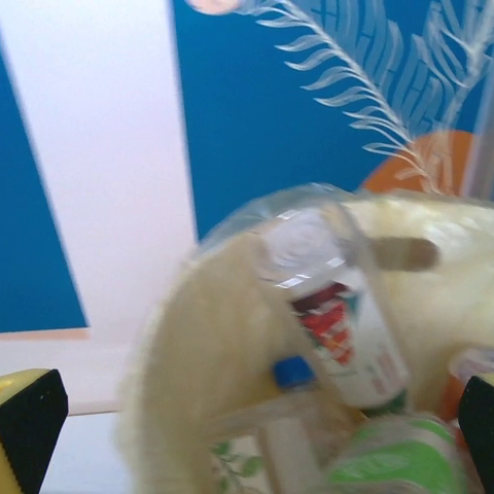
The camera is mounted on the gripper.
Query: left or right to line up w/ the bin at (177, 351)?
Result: Left, that's it.
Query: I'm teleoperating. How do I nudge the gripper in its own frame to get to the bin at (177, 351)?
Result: Shift 1.5 inches left, 2.1 inches down and 2.9 inches forward.
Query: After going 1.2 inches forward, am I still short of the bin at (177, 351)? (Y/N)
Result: Y
